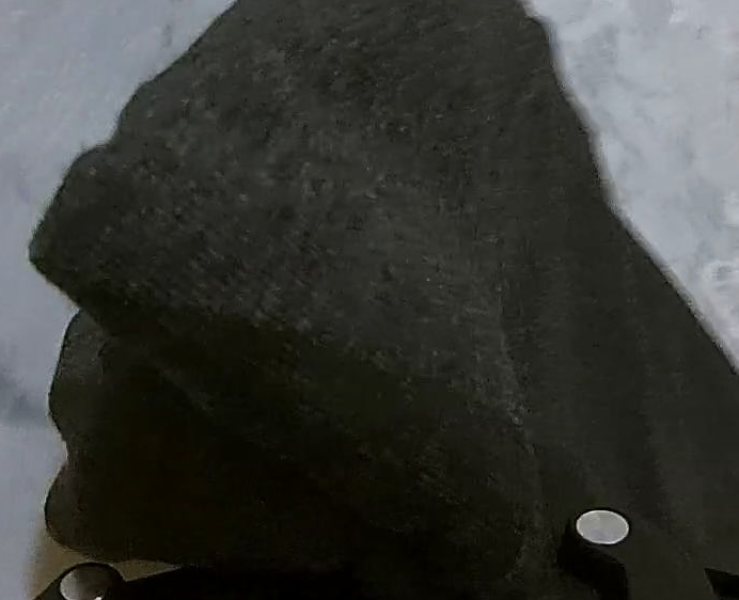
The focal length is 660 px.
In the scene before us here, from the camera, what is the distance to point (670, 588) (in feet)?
0.23

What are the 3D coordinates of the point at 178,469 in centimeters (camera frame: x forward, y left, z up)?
(7.9, 2.4, -2.1)

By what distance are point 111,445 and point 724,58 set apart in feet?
1.21

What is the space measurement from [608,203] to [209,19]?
0.452 ft

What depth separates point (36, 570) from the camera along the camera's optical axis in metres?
0.11

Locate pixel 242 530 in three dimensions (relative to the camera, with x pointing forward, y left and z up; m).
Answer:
(0.079, 0.016, -0.029)

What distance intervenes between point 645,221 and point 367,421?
20.6cm

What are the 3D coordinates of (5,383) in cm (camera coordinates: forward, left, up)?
(11.3, 6.9, -1.7)

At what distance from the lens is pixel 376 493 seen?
7.2cm

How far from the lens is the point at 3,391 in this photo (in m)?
0.11

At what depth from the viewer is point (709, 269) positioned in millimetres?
271

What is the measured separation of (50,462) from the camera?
117 mm

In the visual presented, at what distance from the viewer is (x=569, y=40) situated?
0.22 m

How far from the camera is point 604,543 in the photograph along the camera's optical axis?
81 millimetres

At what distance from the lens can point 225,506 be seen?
0.08 m

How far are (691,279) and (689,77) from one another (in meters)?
0.10
